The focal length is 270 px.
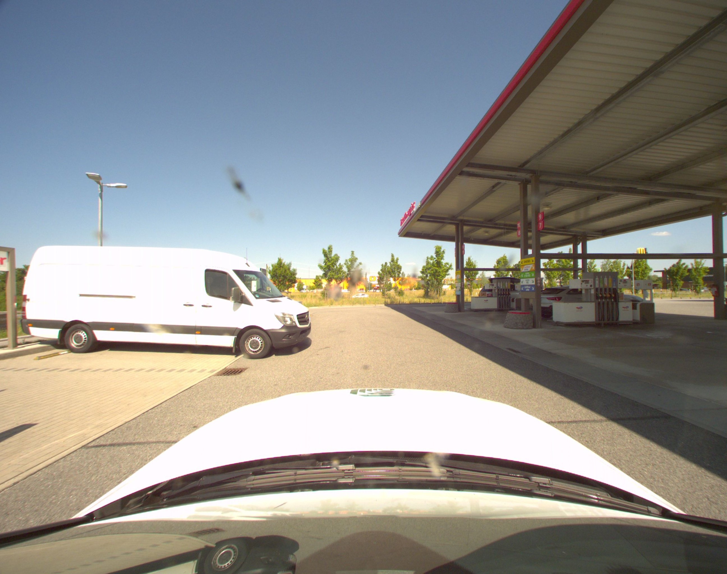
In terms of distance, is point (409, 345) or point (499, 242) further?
point (499, 242)

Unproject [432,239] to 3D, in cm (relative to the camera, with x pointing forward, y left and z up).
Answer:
(2248, -530, 378)

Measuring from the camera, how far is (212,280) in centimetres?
654

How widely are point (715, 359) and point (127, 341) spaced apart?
41.5 ft

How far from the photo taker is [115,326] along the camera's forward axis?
647cm

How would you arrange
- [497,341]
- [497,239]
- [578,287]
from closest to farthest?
[497,341] → [578,287] → [497,239]

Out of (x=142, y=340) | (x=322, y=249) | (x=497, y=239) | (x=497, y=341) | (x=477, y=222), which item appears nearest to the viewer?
(x=142, y=340)

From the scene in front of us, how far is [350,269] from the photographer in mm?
33500

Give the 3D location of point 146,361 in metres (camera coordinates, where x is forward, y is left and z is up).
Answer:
(5.93, 4.84, -1.65)

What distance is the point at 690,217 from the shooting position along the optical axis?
42.1ft

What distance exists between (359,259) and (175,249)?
27.8 metres

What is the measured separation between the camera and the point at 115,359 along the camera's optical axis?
607 centimetres

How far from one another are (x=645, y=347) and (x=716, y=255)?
779 cm

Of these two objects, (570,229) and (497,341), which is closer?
(497,341)

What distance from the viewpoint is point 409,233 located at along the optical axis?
22.5 metres

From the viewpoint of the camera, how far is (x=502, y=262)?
3249 cm

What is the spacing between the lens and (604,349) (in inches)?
253

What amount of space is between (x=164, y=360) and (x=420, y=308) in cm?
1703

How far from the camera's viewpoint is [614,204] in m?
13.1

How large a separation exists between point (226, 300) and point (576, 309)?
11.6m

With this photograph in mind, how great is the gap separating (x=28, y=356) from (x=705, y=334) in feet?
58.0

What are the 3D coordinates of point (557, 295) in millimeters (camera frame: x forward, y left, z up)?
(11730, -8133, -438)

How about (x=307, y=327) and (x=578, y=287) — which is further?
(x=578, y=287)
